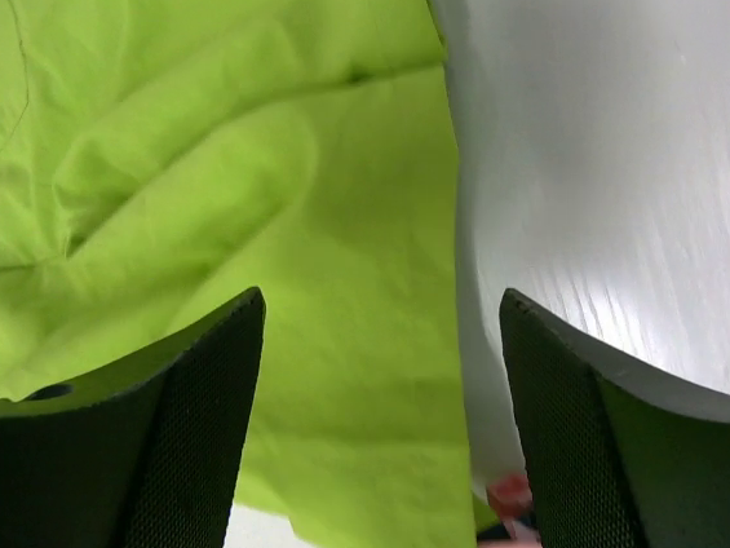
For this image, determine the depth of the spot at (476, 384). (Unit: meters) That's 0.238 meters.
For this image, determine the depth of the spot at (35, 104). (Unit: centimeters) I'd estimate 30.3 centimeters.
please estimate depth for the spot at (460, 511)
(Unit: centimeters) I'd estimate 20.6 centimeters.
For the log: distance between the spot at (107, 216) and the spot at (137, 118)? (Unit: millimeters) About 64 millimeters, straight-line.
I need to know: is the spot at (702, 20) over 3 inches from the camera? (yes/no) Yes
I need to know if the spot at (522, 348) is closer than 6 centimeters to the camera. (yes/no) No
